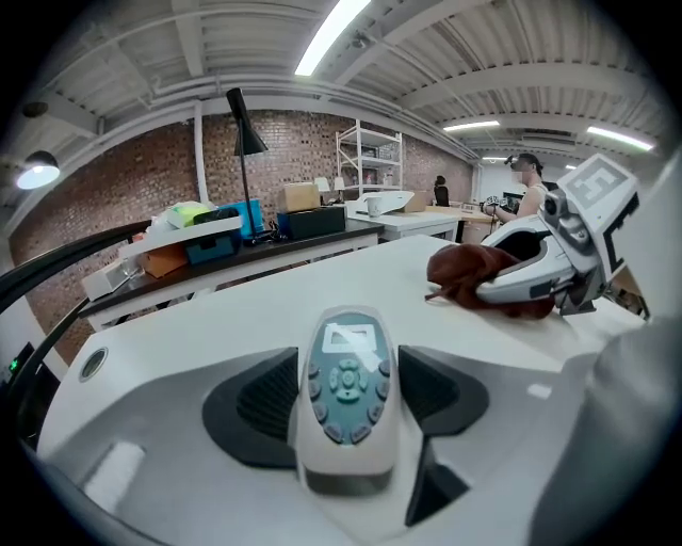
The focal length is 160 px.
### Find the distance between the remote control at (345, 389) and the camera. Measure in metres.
Approximately 0.068 m.

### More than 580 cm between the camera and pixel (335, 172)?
No.

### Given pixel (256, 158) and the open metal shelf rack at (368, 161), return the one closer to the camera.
Pixel (256, 158).

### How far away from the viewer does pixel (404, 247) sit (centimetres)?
Approximately 34.3 cm.

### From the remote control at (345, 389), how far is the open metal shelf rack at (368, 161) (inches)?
Approximately 111.3 in.

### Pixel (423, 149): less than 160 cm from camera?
No.

